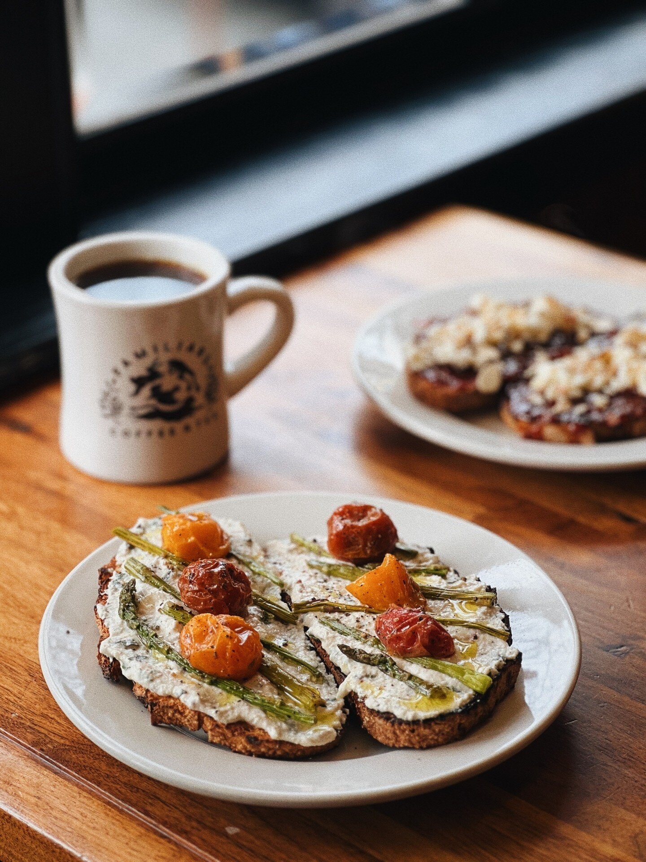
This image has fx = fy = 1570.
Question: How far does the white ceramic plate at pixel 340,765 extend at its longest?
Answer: approx. 20.3 cm

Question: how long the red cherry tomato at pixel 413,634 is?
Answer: approx. 3.2 cm

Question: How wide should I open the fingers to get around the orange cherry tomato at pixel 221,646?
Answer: approx. 3.2 cm

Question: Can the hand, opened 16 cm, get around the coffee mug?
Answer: yes

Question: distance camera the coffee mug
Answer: approx. 76.8 cm

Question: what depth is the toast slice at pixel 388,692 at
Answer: approx. 59.5 cm

